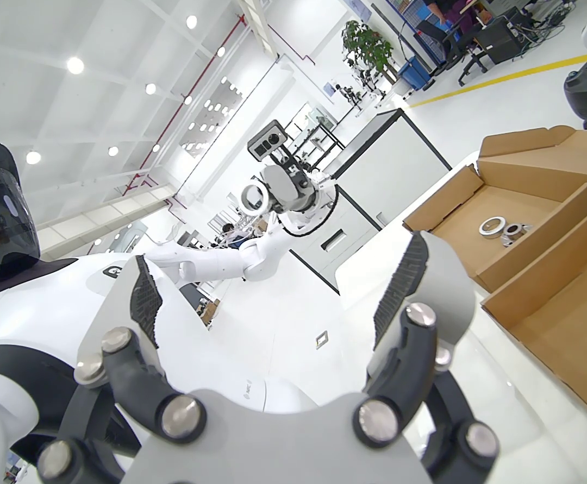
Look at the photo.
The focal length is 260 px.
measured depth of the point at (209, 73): 5.29 m
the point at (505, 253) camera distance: 0.39 m
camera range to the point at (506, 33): 2.63 m
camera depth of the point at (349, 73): 5.18 m
